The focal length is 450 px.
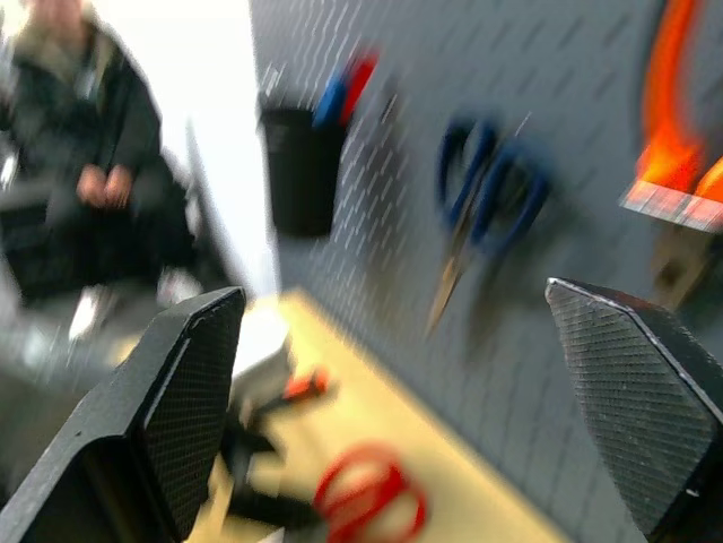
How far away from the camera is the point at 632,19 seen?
0.706 ft

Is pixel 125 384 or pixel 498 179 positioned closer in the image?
pixel 125 384

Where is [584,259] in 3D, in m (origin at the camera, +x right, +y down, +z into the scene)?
(0.140, -0.007, 0.270)

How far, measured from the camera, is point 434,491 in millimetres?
375

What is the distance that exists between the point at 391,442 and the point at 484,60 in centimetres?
33.4

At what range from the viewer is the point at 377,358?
1.800ft

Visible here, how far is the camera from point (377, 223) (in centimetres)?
46.8

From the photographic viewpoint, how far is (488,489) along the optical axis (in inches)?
14.61

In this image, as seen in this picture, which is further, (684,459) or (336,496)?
(336,496)

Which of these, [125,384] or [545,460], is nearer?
[125,384]

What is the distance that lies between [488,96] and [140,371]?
11.81 inches

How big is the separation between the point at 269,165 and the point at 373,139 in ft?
0.34

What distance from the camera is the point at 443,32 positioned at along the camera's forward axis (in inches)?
12.68

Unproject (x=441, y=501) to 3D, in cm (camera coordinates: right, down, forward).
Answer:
(7.2, 19.0, 36.6)

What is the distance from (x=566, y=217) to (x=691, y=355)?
9.00 inches

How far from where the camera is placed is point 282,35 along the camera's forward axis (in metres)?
0.54

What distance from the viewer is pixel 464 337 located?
0.40 metres

